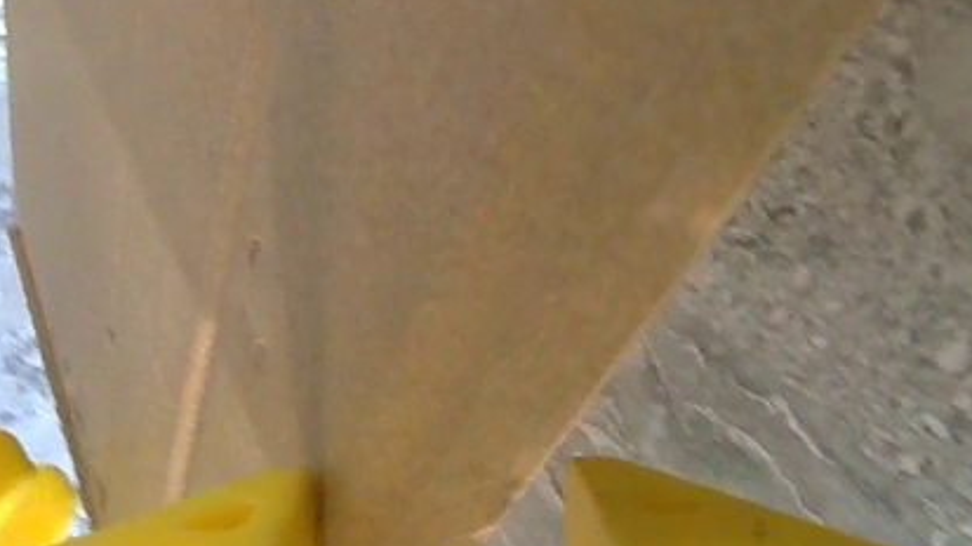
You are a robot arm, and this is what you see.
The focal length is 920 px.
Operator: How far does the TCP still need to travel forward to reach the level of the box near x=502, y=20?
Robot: 1.5 centimeters
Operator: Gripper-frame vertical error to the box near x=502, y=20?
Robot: 4.7 centimeters up
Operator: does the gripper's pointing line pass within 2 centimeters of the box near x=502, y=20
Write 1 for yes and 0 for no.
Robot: 0
